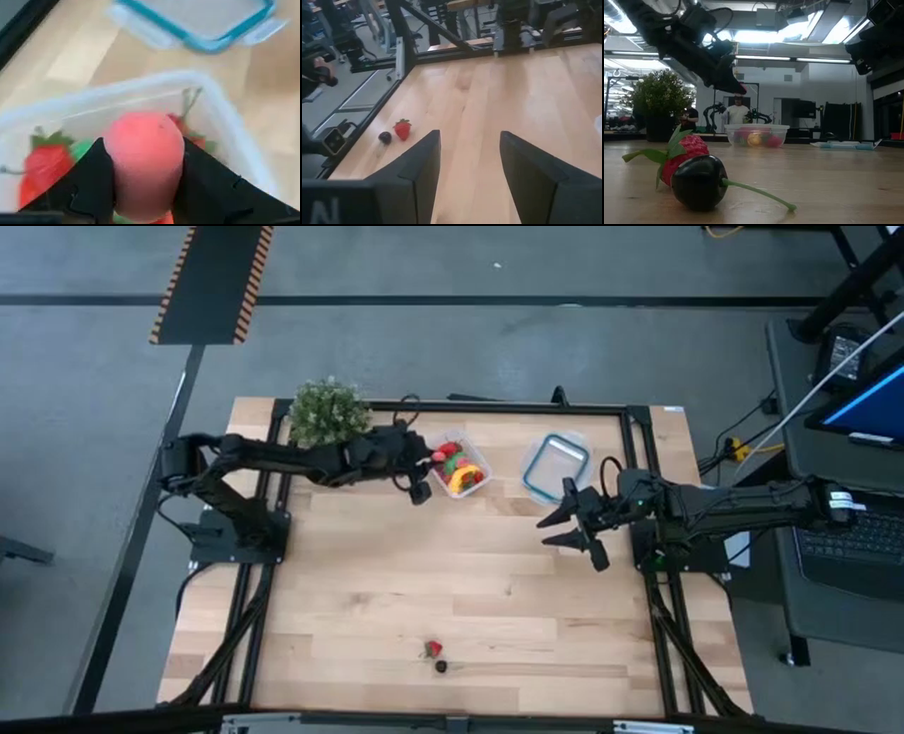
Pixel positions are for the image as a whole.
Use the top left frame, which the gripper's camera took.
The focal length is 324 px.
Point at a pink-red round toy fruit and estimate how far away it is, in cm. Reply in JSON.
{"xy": [143, 163], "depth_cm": 8.4}
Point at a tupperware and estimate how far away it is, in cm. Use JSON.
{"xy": [6, 134], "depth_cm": 23.0}
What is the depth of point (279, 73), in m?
0.299
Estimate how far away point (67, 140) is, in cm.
23.5
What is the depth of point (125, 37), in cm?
35.6
